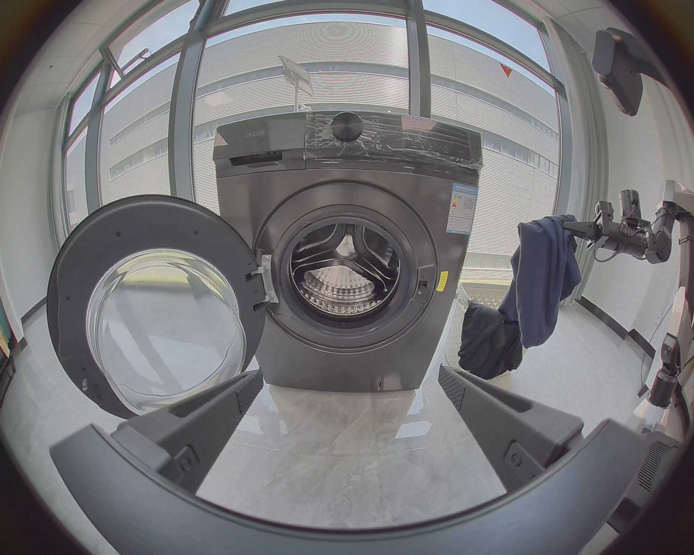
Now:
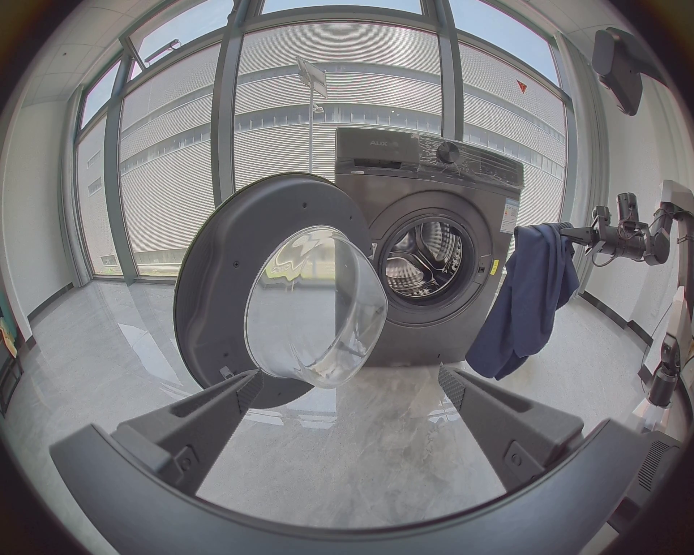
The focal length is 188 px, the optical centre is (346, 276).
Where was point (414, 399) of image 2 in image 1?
[343, 433]
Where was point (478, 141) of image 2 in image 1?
hidden
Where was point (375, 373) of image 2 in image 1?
[306, 397]
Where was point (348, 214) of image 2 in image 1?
[191, 229]
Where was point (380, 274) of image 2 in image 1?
[281, 289]
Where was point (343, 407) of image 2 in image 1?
[263, 430]
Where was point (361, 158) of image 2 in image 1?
[236, 156]
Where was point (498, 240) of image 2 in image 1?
[444, 245]
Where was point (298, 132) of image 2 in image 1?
hidden
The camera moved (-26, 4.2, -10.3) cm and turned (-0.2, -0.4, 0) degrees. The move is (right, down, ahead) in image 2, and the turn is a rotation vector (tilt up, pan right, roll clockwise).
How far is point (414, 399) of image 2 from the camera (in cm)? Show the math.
Same point in image 1: (343, 433)
Lens distortion: too large to triangulate
Depth ~ 60.1 cm
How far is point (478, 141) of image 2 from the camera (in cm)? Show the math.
Same point in image 1: hidden, so can't triangulate
Depth ~ 97.0 cm
